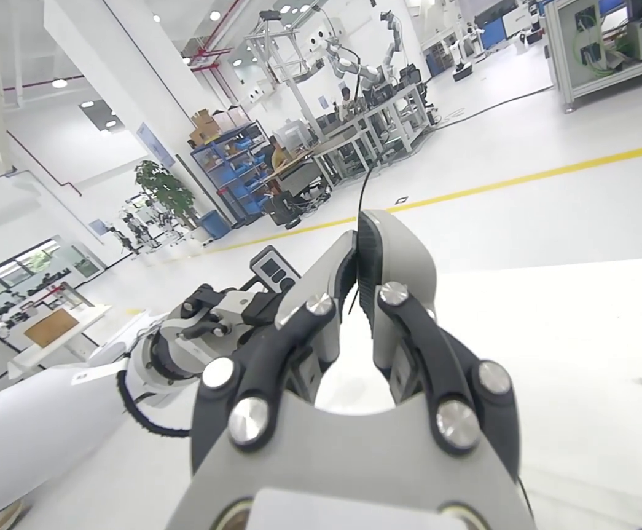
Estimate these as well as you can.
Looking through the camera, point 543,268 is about 0.402 metres away.
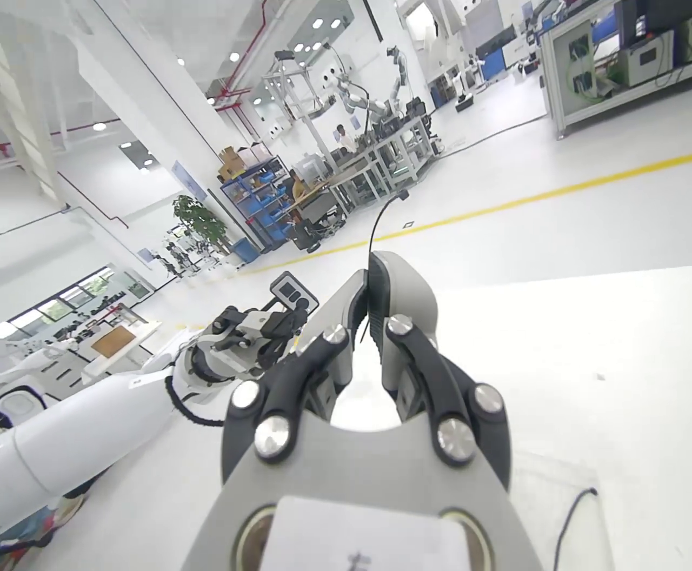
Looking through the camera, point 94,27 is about 3.554 metres away.
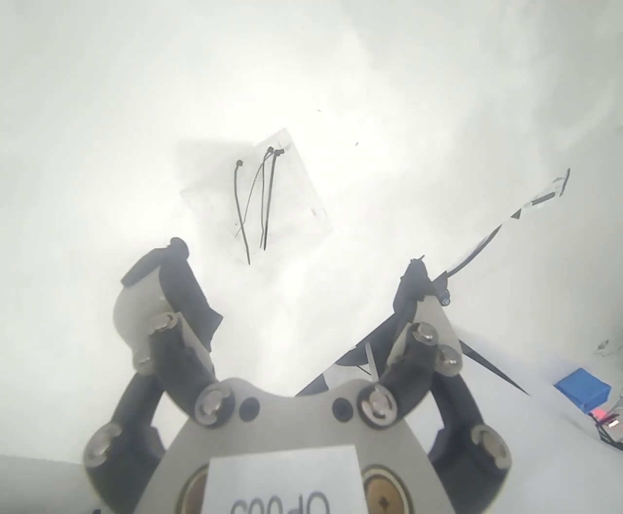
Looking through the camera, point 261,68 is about 0.175 metres away.
